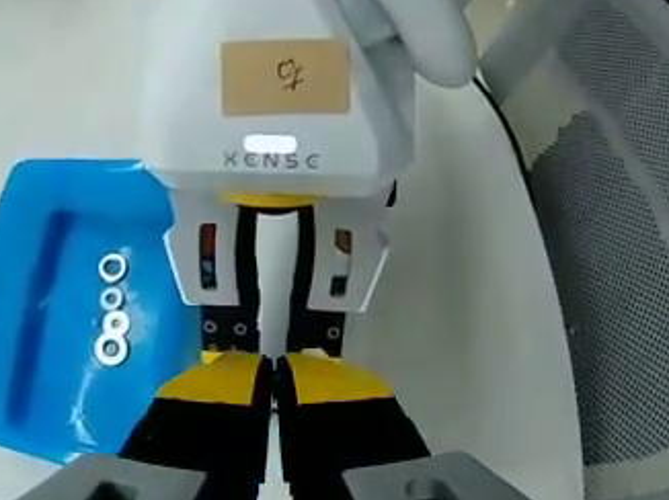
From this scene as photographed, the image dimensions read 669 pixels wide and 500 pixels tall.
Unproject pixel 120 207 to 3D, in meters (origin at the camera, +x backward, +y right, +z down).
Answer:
(-0.248, -0.134, -0.023)

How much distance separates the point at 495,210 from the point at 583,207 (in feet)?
0.301

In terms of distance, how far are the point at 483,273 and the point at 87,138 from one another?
0.304 meters

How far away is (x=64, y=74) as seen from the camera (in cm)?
31.5

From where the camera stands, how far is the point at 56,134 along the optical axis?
0.284 m

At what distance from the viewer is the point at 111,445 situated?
19.5 cm

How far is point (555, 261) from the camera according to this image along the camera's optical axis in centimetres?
33.6

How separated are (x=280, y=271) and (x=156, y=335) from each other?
0.082m

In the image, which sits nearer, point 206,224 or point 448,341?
point 206,224

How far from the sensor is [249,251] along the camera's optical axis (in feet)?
0.553

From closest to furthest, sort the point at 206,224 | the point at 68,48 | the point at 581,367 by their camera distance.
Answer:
the point at 206,224, the point at 581,367, the point at 68,48

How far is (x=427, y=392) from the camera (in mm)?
235

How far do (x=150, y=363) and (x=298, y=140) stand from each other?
190 millimetres

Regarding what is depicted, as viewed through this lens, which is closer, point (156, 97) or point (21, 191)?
point (156, 97)

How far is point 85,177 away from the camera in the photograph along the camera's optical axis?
0.223 m

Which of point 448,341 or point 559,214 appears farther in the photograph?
point 559,214

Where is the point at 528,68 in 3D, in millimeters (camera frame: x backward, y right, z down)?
(-347, 185, -156)

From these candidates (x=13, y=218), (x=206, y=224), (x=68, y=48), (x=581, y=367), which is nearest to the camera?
(x=206, y=224)

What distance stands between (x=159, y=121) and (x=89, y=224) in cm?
21.6

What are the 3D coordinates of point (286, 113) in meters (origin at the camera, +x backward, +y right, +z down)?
(-0.078, -0.009, -0.025)

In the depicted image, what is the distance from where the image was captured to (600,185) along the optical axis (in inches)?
11.80

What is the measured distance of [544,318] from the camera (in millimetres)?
262

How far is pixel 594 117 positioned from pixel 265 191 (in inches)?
13.23
